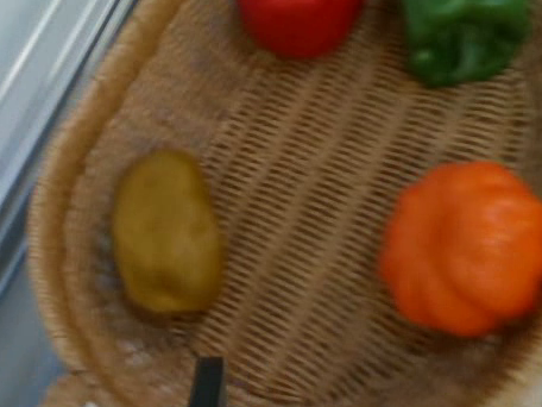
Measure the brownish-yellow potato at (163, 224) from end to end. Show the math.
Real size ≈ 8.7 cm
Edge pixels: (149, 155), (181, 311)
Apparent size = √((181 - 149)² + (311 - 155)²) = 159 px
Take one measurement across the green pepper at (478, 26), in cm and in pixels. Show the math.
Real size ≈ 6.5 cm
Edge pixels: (405, 26), (528, 26)
Apparent size = 528 - 405 = 123 px
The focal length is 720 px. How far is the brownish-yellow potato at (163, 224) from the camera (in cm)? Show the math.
Distance = focal length · real size / apparent size = 720 · 8.7 / 159 = 39.4 cm
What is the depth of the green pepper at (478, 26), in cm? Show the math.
Distance = focal length · real size / apparent size = 720 · 6.5 / 123 = 38.0 cm
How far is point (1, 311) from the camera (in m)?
0.53
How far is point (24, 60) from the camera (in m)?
0.53
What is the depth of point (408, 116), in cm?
42.3
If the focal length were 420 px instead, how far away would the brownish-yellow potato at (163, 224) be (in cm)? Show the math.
Distance = focal length · real size / apparent size = 420 · 8.7 / 159 = 23.0 cm
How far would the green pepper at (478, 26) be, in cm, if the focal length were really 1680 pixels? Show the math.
Distance = focal length · real size / apparent size = 1680 · 6.5 / 123 = 88.8 cm
